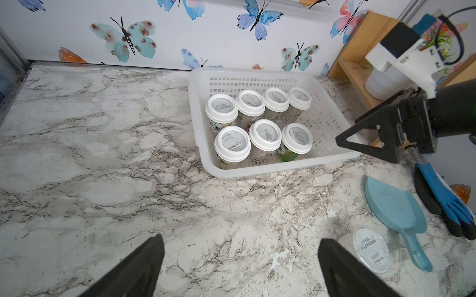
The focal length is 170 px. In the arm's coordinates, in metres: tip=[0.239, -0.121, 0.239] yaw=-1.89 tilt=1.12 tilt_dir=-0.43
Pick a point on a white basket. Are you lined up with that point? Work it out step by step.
White basket: pixel (324, 120)
Going straight down, the gripper lands at: (209, 269)
Error right in the image ≈ 0.246 m
Error up in the image ≈ 0.287 m
Image right, in the arm's axes = (cos(yaw), sin(yaw)) = (cos(-1.89), sin(-1.89)) = (-0.314, -0.949)
Image up, in the arm's axes = (-sin(yaw), cos(yaw)) = (0.949, -0.314)
Move = error right × image right + error up × image up = 0.246 × (-0.314, -0.949) + 0.287 × (0.949, -0.314) = (0.195, -0.324) m
Goal = tip + move = (0.239, -0.121) + (0.195, -0.324) = (0.434, -0.445) m
Length of the move = √(0.195² + (-0.324)²) = 0.378 m
Lined up (within 0.02 m)? 0.378 ≥ 0.02, so no
